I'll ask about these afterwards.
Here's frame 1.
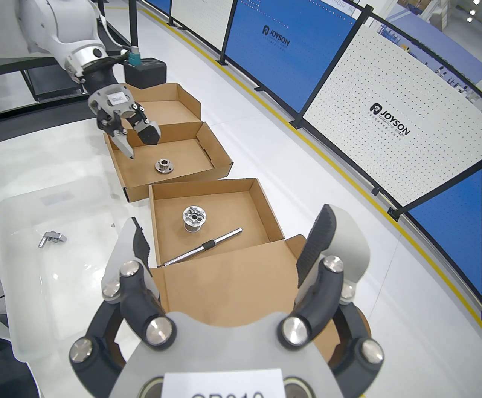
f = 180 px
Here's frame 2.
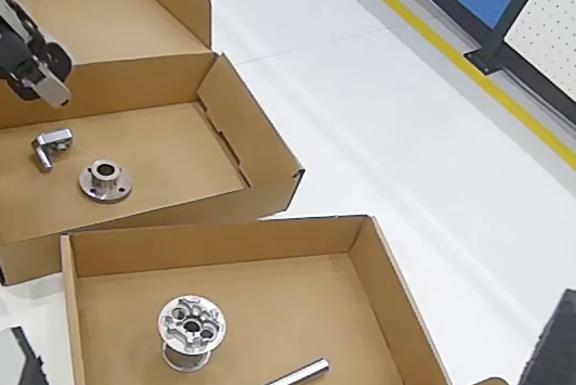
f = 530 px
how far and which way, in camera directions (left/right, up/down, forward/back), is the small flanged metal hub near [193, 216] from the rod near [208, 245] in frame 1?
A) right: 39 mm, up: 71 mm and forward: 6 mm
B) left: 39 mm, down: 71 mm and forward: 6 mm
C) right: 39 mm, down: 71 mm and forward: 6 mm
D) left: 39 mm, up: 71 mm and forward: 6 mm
D
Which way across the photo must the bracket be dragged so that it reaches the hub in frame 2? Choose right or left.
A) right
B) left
A
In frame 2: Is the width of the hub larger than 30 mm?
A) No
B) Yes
B
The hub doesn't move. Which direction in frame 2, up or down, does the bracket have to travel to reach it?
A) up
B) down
B
